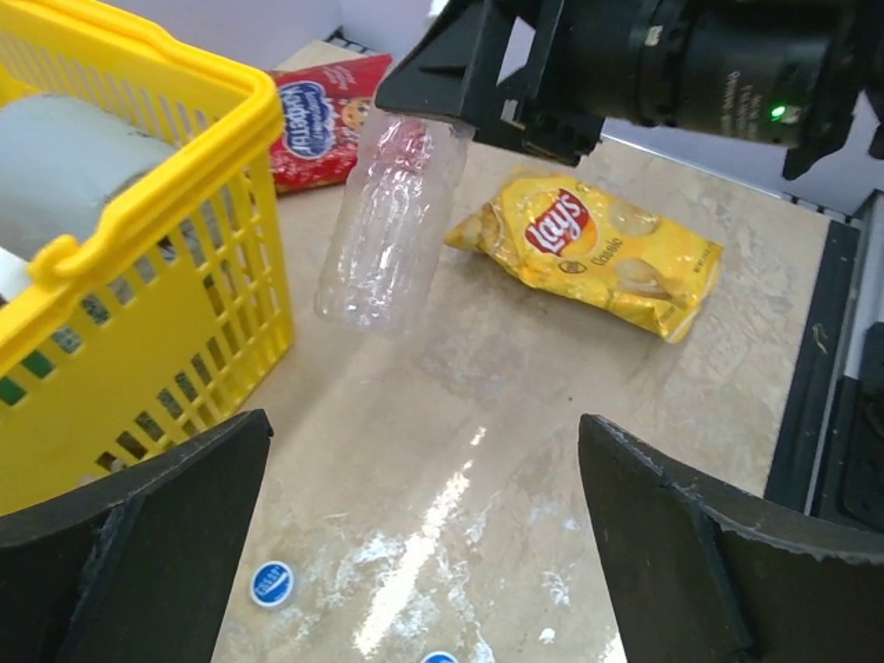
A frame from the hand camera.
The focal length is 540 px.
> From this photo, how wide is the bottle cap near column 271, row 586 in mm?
29 mm.
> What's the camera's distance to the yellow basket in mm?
294 mm.
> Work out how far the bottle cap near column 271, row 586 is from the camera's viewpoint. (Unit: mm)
360 mm.
